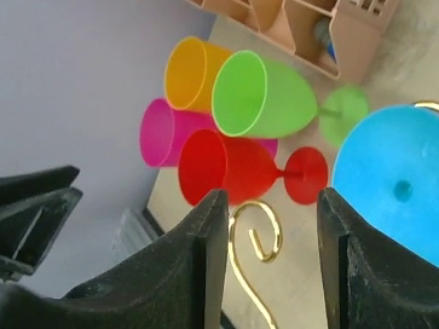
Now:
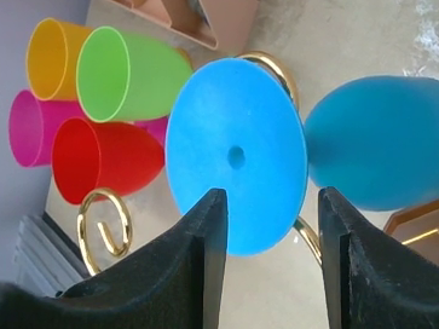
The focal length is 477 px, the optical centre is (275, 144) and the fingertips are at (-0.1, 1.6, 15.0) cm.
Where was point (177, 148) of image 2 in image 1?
[345, 175]
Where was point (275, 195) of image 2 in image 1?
out of view
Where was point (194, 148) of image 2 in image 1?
[362, 177]
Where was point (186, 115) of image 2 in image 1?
[359, 148]
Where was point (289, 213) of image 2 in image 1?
out of view
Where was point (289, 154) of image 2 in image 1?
out of view
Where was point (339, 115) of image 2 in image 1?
out of view
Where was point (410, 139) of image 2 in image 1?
out of view
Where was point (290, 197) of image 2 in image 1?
out of view
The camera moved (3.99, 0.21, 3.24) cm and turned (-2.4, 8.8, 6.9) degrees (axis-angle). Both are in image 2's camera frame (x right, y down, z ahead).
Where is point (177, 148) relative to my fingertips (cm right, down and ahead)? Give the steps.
Match in image 1: (345, 175)
Lens distortion: small
Corrected for the turn = (345, 175) rotated by (2.4, -8.8, -6.9) degrees = (273, 151)
Disparity in x = 273 - 177 = 96 px
Pixels from centre = 273 - 275 = -2 px
Depth = (focal length × move right - pixels from centre × move ahead) / disparity = (477 × 3.99 - (-2) × 3.24) / 96 = (1903.23 - (-6.48)) / 96 = 1909.71 / 96 = 19.9 cm
Right of the camera = (x - centre x) × depth / focal length = (177 - 275) × 19.9 / 477 = -4.1 cm
Down from the camera = (y - centre y) × depth / focal length = (148 - 144) × 19.9 / 477 = 0.2 cm
From the fingertips = (right, down, depth) - fingertips = (-4.1, 0.2, 19.9) - (-0.1, 1.6, 15.0) = (-4.0, -1.4, 4.9) cm
If I closed now, would that point be between the fingertips? no
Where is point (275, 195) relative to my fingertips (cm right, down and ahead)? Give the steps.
Match in image 1: out of view, so can't triangulate
Depth by eye ≈ 16.9 cm
Right of the camera = (x - centre x) × depth / focal length = (275 - 275) × 16.9 / 477 = 0.0 cm
Down from the camera = (y - centre y) × depth / focal length = (195 - 144) × 16.9 / 477 = 1.8 cm
From the fingertips = (right, down, depth) - fingertips = (0.0, 1.8, 16.9) - (-0.1, 1.6, 15.0) = (0.1, 0.2, 1.9) cm
If I closed now, would that point be between the fingertips? maybe
